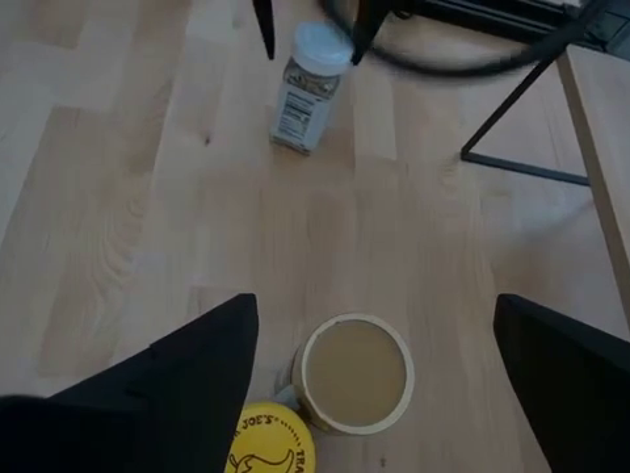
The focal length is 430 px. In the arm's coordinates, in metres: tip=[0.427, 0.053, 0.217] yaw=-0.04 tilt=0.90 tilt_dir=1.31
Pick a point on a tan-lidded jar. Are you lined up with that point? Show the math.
Tan-lidded jar: pixel (358, 375)
Going straight down, the gripper lands at: (298, 386)
Error right in the image ≈ 0.031 m
Error up in the image ≈ 0.007 m
Image right, in the arm's axes = (cos(yaw), sin(yaw)) = (cos(-0.04), sin(-0.04)) = (0.999, -0.040)
Image up, in the arm's axes = (-sin(yaw), cos(yaw)) = (0.040, 0.999)
Move = error right × image right + error up × image up = 0.031 × (0.999, -0.040) + 0.007 × (0.040, 0.999) = (0.031, 0.006) m
New position = tip + move = (0.427, 0.053) + (0.031, 0.006) = (0.458, 0.059) m
Length of the move = √(0.031² + 0.006²) = 0.032 m
Lined up (within 0.02 m)? 0.032 ≥ 0.02, so no
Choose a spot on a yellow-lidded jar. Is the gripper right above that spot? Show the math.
Yellow-lidded jar: pixel (269, 440)
Going straight down, the gripper lands at: (298, 386)
Error right in the image ≈ -0.012 m
Error up in the image ≈ -0.024 m
Image right, in the arm's axes = (cos(yaw), sin(yaw)) = (cos(-0.04), sin(-0.04)) = (0.999, -0.040)
Image up, in the arm's axes = (-sin(yaw), cos(yaw)) = (0.040, 0.999)
Move = error right × image right + error up × image up = -0.012 × (0.999, -0.040) + (-0.024) × (0.040, 0.999) = (-0.013, -0.023) m
New position = tip + move = (0.427, 0.053) + (-0.013, -0.023) = (0.414, 0.030) m
Length of the move = √((-0.013)² + (-0.023)²) = 0.026 m
Lined up (within 0.02 m)? 0.026 ≥ 0.02, so no
